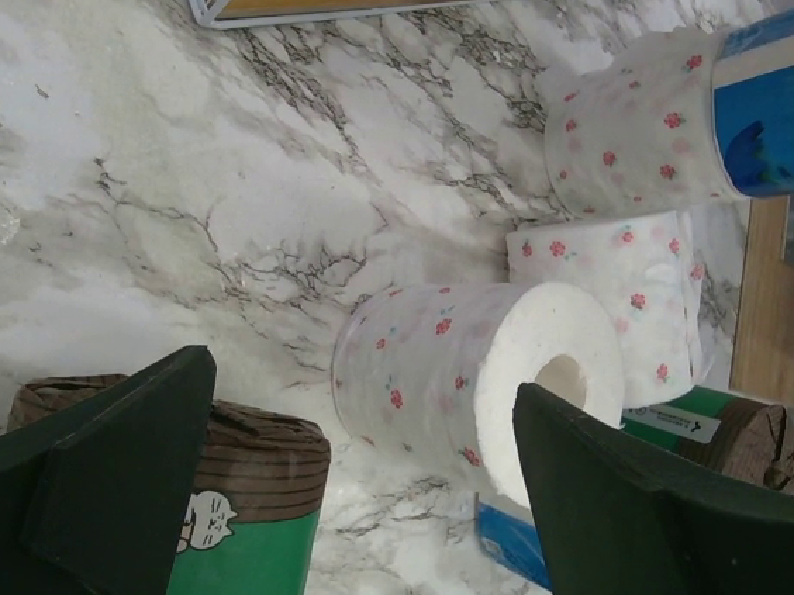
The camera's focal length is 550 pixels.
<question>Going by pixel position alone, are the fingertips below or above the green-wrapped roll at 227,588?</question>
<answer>above</answer>
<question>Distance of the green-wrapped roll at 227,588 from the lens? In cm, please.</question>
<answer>approx. 17.5 centimetres</answer>
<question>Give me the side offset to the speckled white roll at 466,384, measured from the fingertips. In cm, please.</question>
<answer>right: 4.3 centimetres</answer>
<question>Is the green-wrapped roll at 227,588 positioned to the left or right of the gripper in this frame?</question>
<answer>left</answer>
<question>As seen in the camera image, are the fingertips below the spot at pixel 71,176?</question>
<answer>yes</answer>
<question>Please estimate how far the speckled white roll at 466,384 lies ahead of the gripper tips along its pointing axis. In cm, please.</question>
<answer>approx. 4.8 centimetres</answer>
